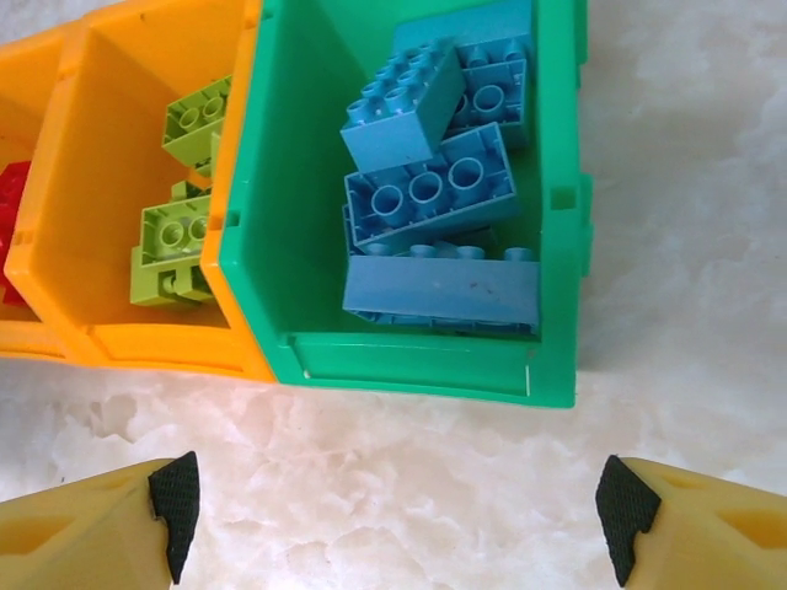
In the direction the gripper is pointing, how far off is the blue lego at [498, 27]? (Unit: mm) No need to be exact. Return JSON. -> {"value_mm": 164}
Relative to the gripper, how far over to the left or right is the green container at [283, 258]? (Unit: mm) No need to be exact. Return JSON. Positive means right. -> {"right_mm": -43}
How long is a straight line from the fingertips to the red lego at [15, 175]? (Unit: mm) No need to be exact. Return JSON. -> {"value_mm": 310}
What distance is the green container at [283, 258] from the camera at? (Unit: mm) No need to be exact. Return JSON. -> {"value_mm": 190}
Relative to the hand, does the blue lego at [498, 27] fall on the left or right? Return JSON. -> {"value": "right"}
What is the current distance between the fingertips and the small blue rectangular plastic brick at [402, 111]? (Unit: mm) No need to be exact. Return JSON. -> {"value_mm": 126}
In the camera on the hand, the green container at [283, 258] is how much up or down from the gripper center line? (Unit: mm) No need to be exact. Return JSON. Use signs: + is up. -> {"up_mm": 4}
